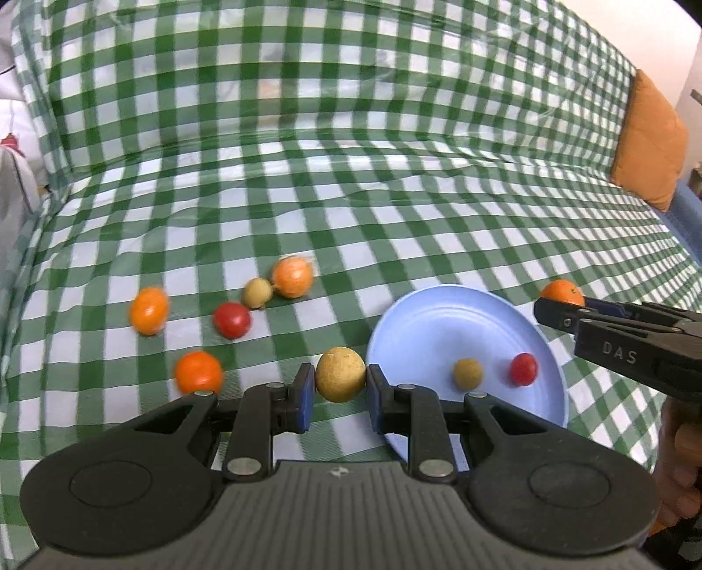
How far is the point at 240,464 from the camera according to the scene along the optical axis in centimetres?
6.0

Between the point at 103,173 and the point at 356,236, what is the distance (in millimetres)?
399

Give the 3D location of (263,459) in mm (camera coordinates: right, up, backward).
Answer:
(-17, -36, -63)

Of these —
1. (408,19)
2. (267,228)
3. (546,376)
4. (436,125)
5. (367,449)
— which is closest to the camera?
(367,449)

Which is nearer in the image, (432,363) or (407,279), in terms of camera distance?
(432,363)

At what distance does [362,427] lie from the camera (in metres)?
0.239

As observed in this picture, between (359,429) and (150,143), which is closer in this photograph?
(359,429)

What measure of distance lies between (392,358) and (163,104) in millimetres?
455

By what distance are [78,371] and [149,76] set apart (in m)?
0.393

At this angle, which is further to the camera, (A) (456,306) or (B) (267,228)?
(B) (267,228)

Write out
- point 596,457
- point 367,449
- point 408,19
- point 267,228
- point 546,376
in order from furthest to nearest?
point 408,19
point 267,228
point 546,376
point 367,449
point 596,457

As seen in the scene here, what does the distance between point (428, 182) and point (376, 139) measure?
13.3 cm

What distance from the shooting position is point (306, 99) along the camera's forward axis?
0.442 m

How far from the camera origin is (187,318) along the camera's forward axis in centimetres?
27.5

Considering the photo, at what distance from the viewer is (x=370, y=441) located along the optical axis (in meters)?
0.232

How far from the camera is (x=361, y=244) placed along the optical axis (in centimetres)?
36.0

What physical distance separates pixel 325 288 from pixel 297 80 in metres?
0.335

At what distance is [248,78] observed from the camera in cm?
38.9

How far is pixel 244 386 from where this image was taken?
24.8cm

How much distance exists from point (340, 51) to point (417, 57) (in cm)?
13.9

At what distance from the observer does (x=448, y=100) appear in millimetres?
505

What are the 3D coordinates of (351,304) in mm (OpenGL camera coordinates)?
(9, -11, -314)

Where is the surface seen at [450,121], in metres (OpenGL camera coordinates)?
(0.208, 0.329, -0.542)
